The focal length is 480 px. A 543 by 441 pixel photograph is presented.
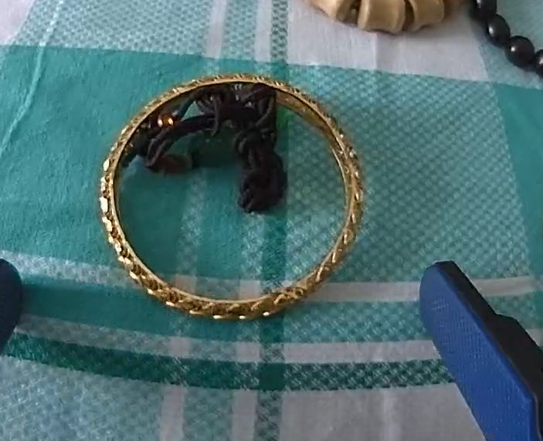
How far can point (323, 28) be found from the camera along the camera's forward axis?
0.154 metres

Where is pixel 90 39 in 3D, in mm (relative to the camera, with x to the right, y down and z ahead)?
(-59, -58, 141)

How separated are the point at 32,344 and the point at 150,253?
38mm

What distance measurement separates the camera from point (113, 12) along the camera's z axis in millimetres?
147

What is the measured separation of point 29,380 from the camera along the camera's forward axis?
10.1 cm

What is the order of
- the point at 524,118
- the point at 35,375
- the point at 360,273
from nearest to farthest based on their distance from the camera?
the point at 35,375, the point at 360,273, the point at 524,118

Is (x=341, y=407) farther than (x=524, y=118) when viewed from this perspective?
No

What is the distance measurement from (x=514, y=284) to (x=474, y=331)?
4.7 centimetres

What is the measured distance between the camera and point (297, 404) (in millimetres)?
108

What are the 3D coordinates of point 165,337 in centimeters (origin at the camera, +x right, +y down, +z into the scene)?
(-2.4, 2.9, 11.0)

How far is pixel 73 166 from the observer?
0.124 m

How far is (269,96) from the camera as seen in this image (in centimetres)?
12.0

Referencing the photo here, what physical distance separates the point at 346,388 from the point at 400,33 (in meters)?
0.119

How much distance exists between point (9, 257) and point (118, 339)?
1.44 inches

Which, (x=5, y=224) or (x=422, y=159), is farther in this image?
(x=422, y=159)

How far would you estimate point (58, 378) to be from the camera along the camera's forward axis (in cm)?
10.3

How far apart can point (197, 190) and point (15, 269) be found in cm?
5.2

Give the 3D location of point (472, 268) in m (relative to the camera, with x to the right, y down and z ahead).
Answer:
(0.056, 0.015, 0.126)

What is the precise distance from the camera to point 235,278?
0.386ft

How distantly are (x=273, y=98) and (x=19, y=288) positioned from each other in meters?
0.081

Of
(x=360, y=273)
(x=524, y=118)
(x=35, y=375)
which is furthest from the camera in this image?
(x=524, y=118)

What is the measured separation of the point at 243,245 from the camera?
121mm
